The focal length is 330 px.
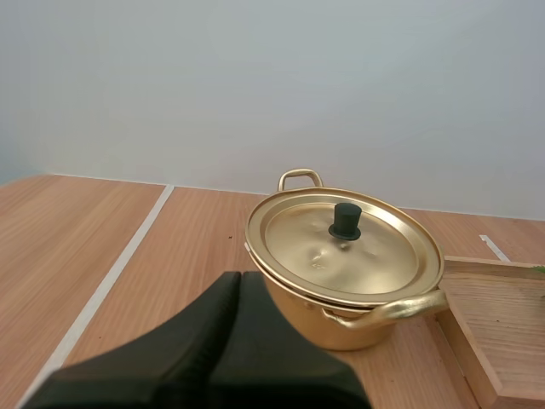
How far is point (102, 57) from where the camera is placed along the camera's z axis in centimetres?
40.6

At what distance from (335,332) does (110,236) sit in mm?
272

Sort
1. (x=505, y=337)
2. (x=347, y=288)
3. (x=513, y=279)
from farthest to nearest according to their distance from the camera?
(x=513, y=279)
(x=505, y=337)
(x=347, y=288)

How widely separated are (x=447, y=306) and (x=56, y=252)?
361 millimetres

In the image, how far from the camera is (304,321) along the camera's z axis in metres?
0.25

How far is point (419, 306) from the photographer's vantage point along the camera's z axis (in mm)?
197

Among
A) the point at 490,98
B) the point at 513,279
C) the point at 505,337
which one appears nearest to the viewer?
the point at 505,337

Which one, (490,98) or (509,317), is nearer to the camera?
(509,317)

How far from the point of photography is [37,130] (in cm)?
45.4

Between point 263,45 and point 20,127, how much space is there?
1.157 ft

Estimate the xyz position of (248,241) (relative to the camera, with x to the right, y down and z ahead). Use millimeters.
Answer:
(-25, 31, 269)

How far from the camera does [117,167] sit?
481 mm

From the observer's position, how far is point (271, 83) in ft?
1.38

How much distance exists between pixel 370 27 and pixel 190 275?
346mm

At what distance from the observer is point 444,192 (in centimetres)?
49.1

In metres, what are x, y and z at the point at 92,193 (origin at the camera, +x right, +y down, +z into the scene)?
(-0.254, -0.013, 0.449)

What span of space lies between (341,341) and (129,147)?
0.38 metres

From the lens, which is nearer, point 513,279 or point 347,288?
point 347,288

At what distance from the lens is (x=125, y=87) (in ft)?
1.39

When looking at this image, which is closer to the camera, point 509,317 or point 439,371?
point 439,371

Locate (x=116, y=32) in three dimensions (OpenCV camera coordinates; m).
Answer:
(-0.194, -0.204, 0.392)

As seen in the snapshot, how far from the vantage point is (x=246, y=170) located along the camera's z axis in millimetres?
480

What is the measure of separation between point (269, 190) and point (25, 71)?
350 mm
